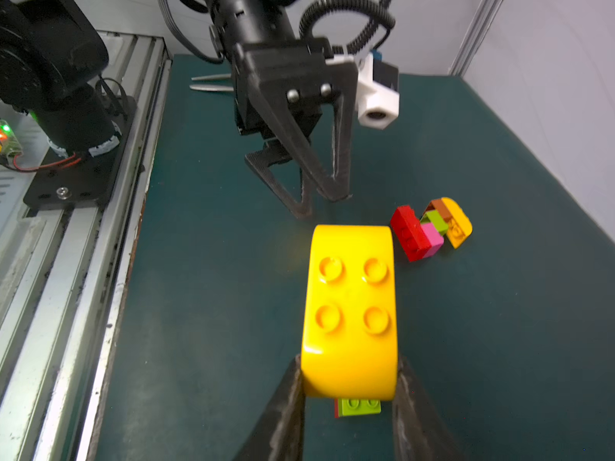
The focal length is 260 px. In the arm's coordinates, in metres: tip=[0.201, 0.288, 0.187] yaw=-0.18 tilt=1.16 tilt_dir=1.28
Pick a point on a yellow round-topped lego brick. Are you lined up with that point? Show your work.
Yellow round-topped lego brick: at (350, 310)
Going straight down, the gripper lands at: (341, 374)
Error right in the picture ≈ -0.002 m
Error up in the picture ≈ 0.015 m
Picture right, in the arm's axes = (cos(yaw), sin(yaw)) = (cos(-0.18), sin(-0.18)) = (0.984, -0.179)
Picture up, in the arm's axes = (-sin(yaw), cos(yaw)) = (0.179, 0.984)
Move = error right × picture right + error up × picture up = -0.002 × (0.984, -0.179) + 0.015 × (0.179, 0.984) = (0.001, 0.015) m
New position = tip + move = (0.201, 0.288) + (0.001, 0.015) = (0.202, 0.303) m
Distance to move = √(0.001² + 0.015²) = 0.015 m
Lined up (within 0.02 m)? 0.015 < 0.02, so yes
